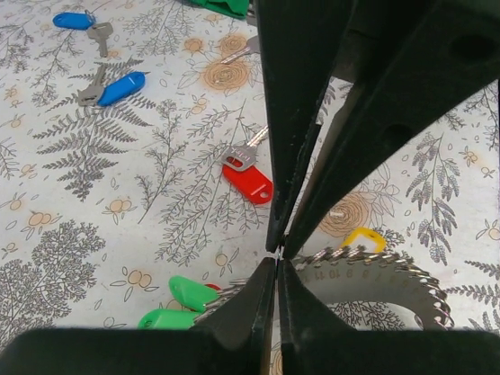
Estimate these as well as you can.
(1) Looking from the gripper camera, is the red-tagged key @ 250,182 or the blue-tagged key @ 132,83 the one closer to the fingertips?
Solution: the red-tagged key
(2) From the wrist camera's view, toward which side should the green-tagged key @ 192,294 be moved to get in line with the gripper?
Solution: right
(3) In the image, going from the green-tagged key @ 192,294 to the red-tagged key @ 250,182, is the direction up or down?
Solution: up
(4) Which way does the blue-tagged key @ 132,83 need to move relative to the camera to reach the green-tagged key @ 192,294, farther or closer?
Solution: closer
